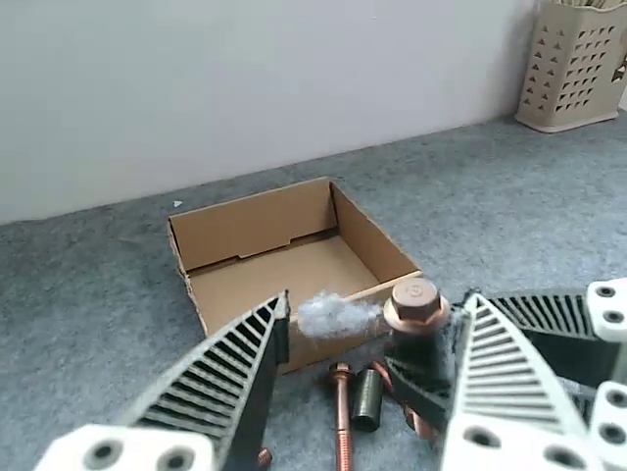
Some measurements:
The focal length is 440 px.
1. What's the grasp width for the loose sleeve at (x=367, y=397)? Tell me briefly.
Best guess: 17 mm.
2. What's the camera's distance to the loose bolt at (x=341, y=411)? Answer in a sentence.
It's about 277 mm away.
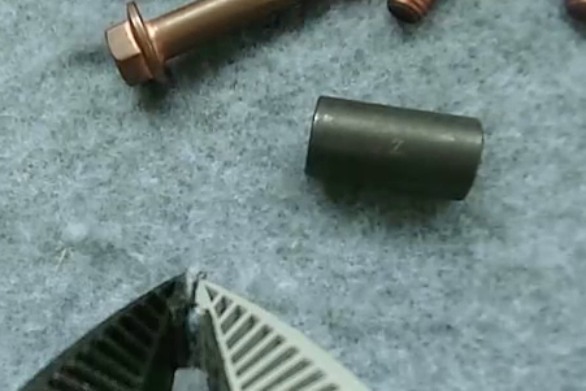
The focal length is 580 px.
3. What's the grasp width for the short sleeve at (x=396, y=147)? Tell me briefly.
Best guess: 18 mm.
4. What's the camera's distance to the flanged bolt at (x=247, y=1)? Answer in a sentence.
It's about 136 mm away.
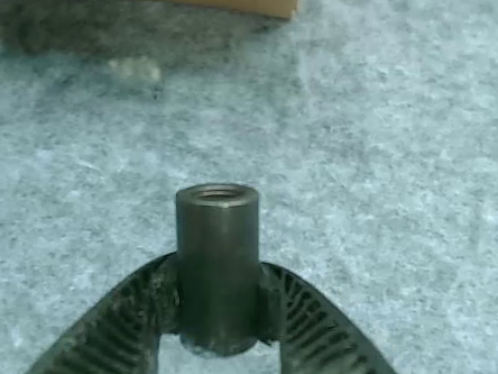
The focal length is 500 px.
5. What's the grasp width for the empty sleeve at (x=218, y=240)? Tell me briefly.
Best guess: 18 mm.
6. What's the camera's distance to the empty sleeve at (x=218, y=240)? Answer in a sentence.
It's about 105 mm away.
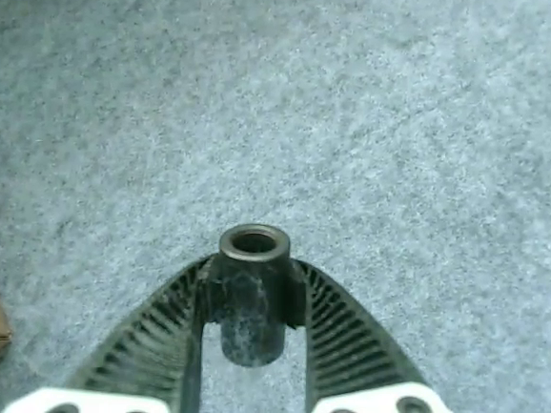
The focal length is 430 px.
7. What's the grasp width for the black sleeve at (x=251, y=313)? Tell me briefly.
Best guess: 26 mm.
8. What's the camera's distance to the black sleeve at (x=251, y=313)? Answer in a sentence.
It's about 111 mm away.
